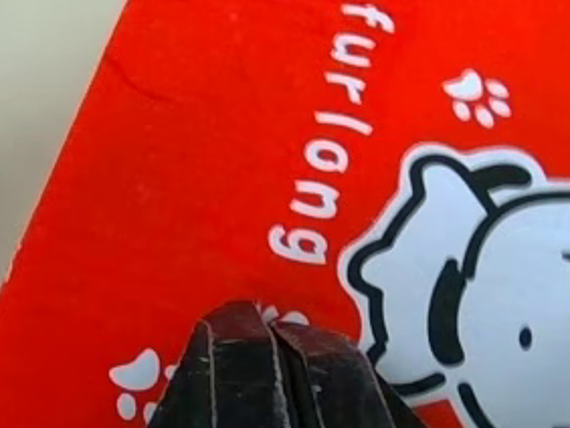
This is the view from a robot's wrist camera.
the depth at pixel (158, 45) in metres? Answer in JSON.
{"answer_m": 0.131}

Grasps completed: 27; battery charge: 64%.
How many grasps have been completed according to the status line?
27 grasps

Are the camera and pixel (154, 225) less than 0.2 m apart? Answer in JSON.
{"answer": true}

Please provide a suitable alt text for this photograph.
A dark gripper is positioned over a red surface printed with a white cartoon animal.

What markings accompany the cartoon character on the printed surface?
White paw prints and white lettering are printed on the red background.

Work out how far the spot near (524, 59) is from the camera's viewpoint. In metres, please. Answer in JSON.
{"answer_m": 0.135}

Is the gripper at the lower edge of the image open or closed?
It appears closed.

